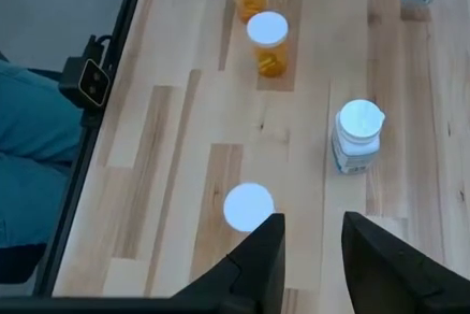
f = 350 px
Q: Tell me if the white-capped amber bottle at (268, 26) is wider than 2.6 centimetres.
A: Yes.
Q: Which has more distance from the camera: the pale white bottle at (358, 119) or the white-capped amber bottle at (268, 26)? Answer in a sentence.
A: The white-capped amber bottle is more distant.
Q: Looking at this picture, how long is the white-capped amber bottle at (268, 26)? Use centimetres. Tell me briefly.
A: About 7 centimetres, I think.
